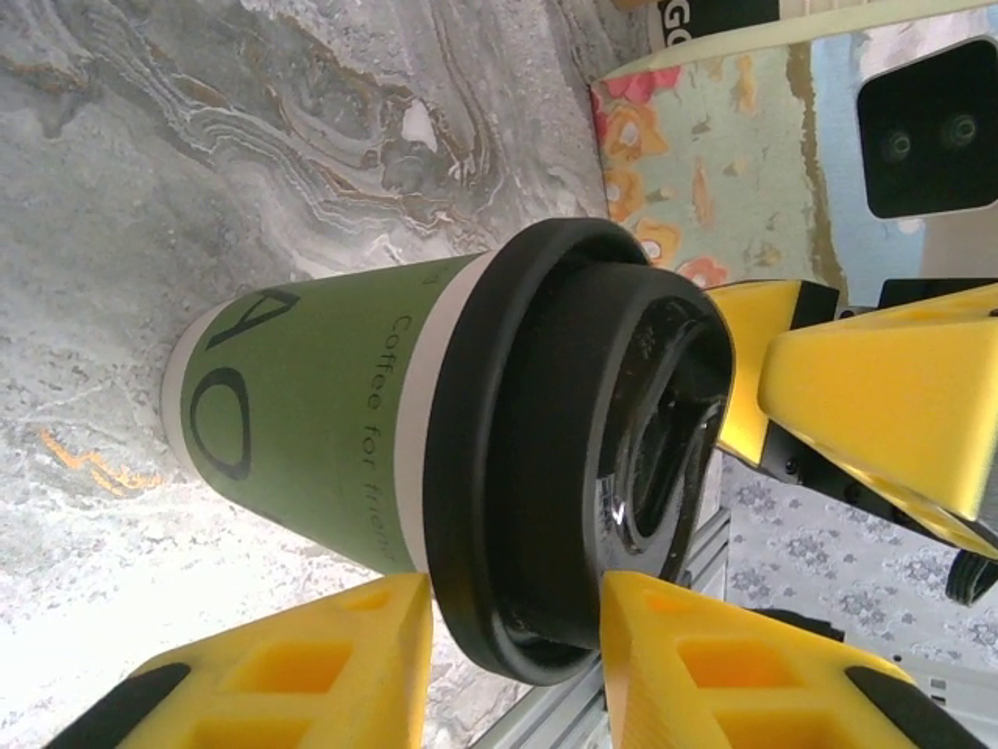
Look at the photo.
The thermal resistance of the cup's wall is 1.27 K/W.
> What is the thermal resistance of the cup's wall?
1.27 K/W
> How far should you strafe to line up with the black lid near (529,470)?
right by 2 mm
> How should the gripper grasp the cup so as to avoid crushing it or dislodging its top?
Gently, around the cup's body.
> What vertical offset, in the gripper frame, lies between the black lid near (529,470) and the gripper's approach axis?
up by 23 mm
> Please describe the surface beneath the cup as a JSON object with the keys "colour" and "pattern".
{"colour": "grey", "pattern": "marbled"}
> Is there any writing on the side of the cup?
Yes, there is.
